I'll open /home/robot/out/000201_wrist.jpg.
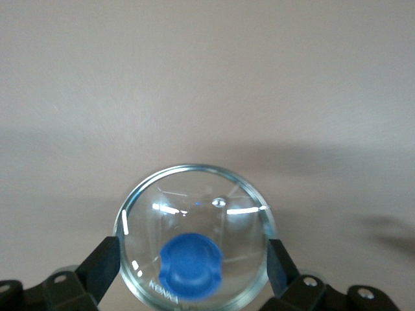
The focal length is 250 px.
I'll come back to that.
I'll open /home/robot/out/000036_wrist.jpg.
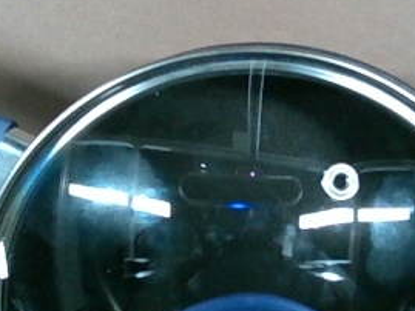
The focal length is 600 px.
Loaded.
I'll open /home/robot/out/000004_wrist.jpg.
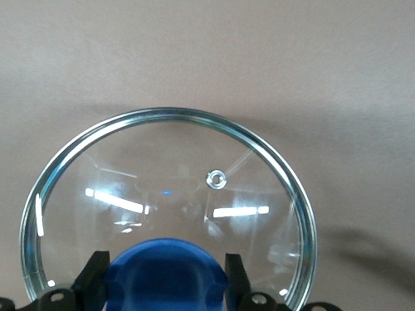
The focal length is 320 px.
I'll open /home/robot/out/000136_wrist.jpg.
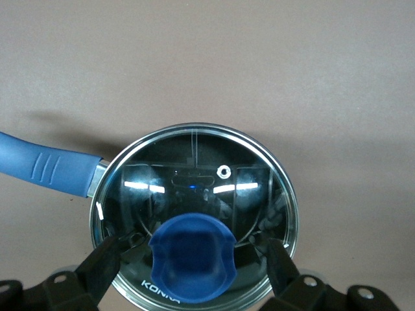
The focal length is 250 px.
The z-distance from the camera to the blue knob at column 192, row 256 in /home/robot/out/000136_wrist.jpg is 165 millimeters.
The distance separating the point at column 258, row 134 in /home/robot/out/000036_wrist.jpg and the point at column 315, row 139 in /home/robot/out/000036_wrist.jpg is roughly 18 millimeters.
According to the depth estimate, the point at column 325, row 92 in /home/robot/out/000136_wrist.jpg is 278 millimeters from the camera.
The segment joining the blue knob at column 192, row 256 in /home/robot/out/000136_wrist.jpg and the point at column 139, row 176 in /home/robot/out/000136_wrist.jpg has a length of 84 millimeters.
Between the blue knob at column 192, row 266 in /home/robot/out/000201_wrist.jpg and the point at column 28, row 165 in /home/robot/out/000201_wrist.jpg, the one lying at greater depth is the point at column 28, row 165 in /home/robot/out/000201_wrist.jpg.
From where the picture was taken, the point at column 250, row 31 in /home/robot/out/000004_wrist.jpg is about 247 millimeters away.
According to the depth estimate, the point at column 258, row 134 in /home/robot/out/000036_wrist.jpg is 185 millimeters from the camera.
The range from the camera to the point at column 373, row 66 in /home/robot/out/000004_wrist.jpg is 255 millimeters.
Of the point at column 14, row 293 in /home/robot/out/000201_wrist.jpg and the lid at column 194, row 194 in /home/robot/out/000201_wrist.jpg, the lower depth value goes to the point at column 14, row 293 in /home/robot/out/000201_wrist.jpg.
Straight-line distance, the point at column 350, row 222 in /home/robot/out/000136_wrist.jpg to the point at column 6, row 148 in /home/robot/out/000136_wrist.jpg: 350 millimeters.
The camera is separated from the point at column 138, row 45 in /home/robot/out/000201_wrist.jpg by 251 millimeters.
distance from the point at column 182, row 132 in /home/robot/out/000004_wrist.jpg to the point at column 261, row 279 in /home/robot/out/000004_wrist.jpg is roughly 139 millimeters
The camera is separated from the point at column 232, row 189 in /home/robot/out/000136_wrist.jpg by 213 millimeters.
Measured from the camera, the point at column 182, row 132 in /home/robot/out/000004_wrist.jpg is 252 millimeters away.
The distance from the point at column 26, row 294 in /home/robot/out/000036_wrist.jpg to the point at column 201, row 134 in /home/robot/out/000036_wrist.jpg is 76 millimeters.
